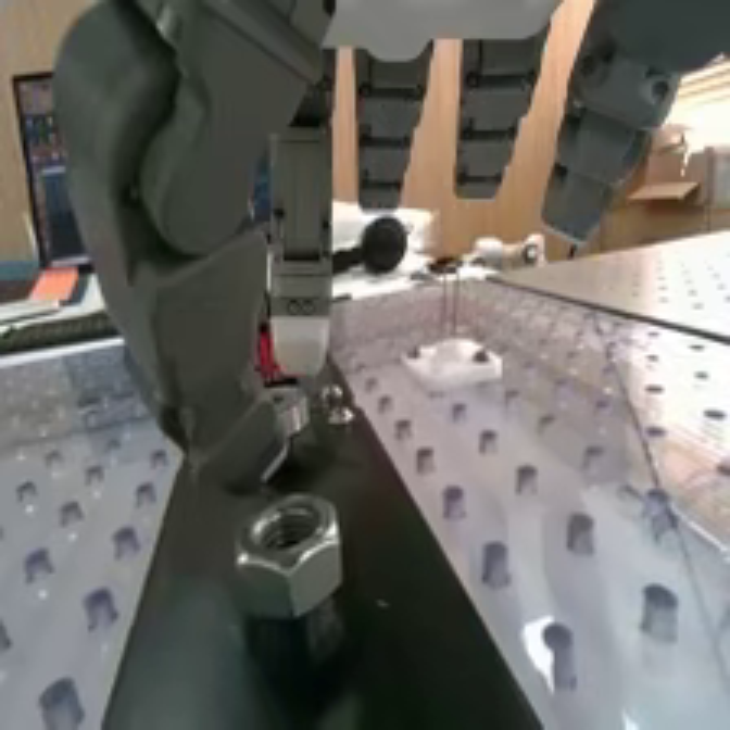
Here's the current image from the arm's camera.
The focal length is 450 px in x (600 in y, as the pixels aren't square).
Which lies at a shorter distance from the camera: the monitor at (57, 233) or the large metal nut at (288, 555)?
large metal nut
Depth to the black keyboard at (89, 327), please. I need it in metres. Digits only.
0.807
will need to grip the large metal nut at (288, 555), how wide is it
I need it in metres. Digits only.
0.018
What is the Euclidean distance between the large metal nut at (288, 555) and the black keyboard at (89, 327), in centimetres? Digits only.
88.6
